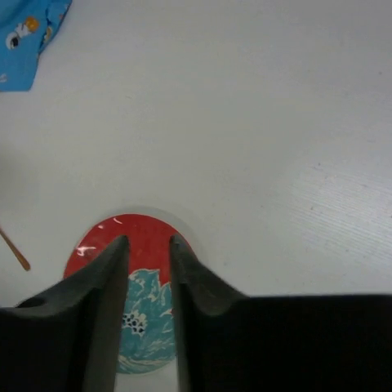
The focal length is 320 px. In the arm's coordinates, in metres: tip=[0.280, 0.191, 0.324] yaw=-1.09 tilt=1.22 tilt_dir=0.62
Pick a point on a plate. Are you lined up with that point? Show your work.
Plate: at (87, 252)
Going straight down, the gripper lands at: (239, 281)
Offset right in the picture ≈ -0.214 m
Offset up in the picture ≈ 0.048 m
Picture right, in the arm's axes = (cos(yaw), sin(yaw)) = (cos(-1.09), sin(-1.09)) = (0.462, -0.887)
Picture up, in the arm's axes = (-sin(yaw), cos(yaw)) = (0.887, 0.462)
Move = offset right * picture right + offset up * picture up = -0.214 * (0.462, -0.887) + 0.048 * (0.887, 0.462) = (-0.056, 0.212) m
Target = tip + move = (0.280, 0.191) + (-0.056, 0.212) = (0.224, 0.403) m
Distance to move = sqrt((-0.056)^2 + 0.212^2) = 0.219 m
Lined up (within 0.02 m)? 0.219 >= 0.02, so no
